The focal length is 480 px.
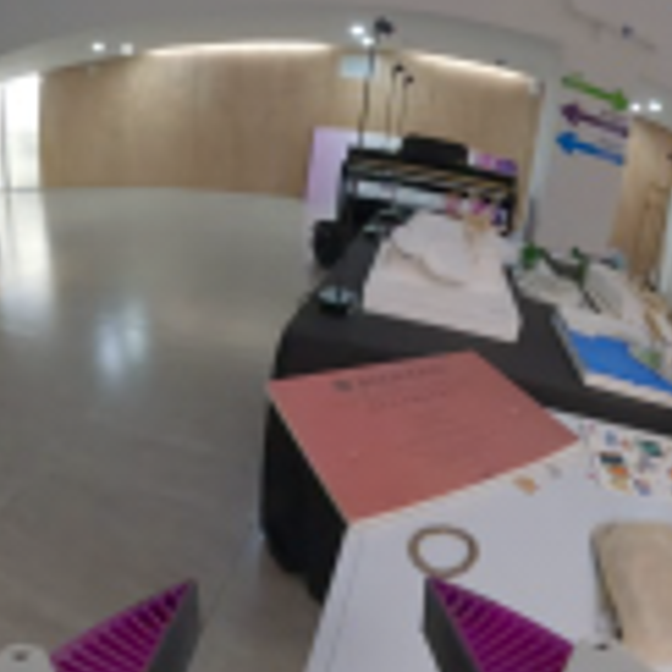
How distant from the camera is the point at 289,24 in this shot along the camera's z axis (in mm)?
3969

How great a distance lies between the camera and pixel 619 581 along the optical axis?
1.278 feet

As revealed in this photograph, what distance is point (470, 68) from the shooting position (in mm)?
4783

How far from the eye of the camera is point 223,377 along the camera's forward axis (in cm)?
222.7

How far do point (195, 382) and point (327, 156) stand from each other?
4.090 metres

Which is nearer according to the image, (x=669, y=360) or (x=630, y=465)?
(x=630, y=465)

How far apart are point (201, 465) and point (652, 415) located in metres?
1.477

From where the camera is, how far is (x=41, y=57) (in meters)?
4.198

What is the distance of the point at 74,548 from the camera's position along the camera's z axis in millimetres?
1252

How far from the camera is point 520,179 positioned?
5.232 meters

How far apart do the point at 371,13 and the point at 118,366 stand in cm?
337.3

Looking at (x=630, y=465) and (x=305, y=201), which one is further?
(x=305, y=201)

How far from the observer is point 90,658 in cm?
8.5

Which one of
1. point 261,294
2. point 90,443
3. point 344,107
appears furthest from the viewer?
point 344,107

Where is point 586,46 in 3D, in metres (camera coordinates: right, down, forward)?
(1.836, -2.213, 2.669)

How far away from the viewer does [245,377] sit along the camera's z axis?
2235mm

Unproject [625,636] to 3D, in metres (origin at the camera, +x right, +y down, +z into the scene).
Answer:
(0.279, 0.266, 0.322)

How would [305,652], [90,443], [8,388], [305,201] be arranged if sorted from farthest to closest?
[305,201]
[8,388]
[90,443]
[305,652]

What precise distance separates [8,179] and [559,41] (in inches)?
292.83

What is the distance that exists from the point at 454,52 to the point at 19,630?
5.434 meters

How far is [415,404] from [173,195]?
5.915 metres

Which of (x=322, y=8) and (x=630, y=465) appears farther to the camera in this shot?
(x=322, y=8)

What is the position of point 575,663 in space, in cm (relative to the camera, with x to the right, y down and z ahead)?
(5.8, 7.3, 8.2)
